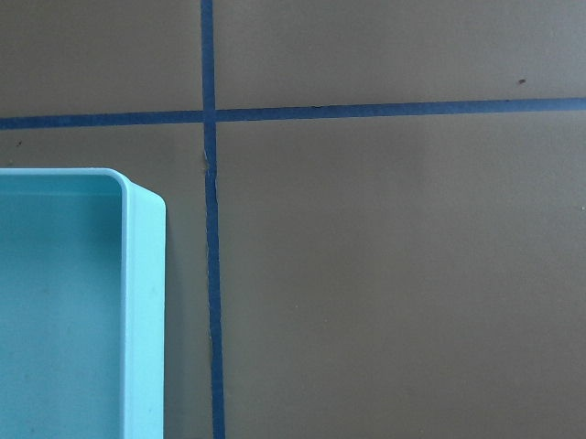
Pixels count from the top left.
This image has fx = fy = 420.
<question>camera to pixel [67, 18] distance pls
Report lengths in centimetres. A rough figure will do. Write numbers in words.</question>
<answer>Thirty-six centimetres.</answer>
<question>In this picture, how far from the camera is the turquoise bin (centimetres)? A rough figure will do. Write numbers in words.</question>
<answer>Twenty-nine centimetres.</answer>
